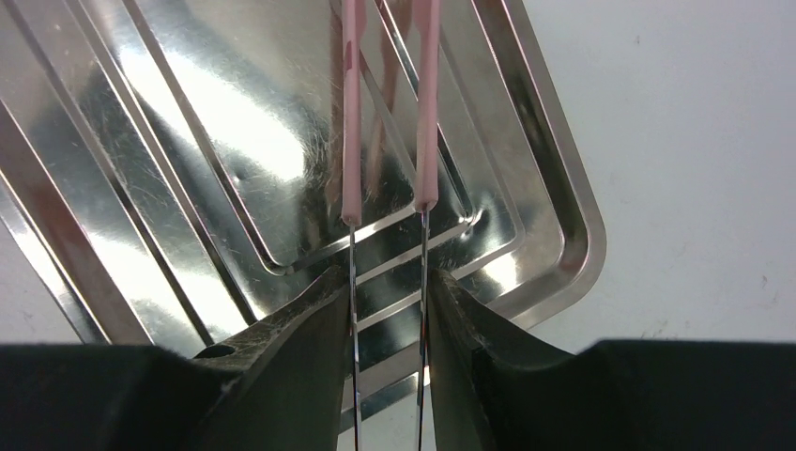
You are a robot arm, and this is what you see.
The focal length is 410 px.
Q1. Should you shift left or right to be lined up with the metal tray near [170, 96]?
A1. That's left.

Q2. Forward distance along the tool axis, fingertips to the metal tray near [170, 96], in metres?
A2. Roughly 0.084 m.

